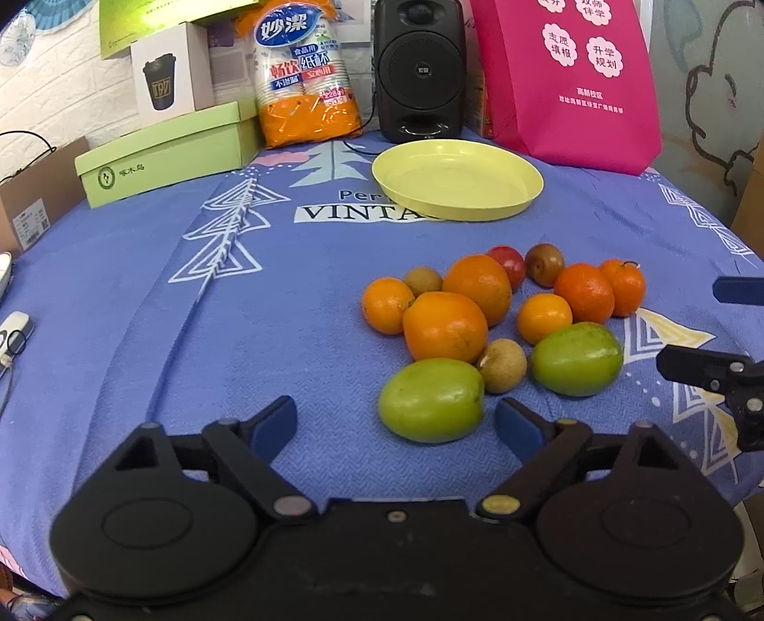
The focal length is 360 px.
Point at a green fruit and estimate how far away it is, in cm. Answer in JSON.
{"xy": [432, 400], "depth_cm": 13.4}
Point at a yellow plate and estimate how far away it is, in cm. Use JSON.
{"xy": [456, 179], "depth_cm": 36.5}
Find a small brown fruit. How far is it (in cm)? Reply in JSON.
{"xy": [503, 366], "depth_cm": 15.3}
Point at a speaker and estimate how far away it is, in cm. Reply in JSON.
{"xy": [419, 72], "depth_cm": 41.6}
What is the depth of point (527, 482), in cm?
6.5
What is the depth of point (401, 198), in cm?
30.5
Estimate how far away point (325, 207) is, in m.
0.309
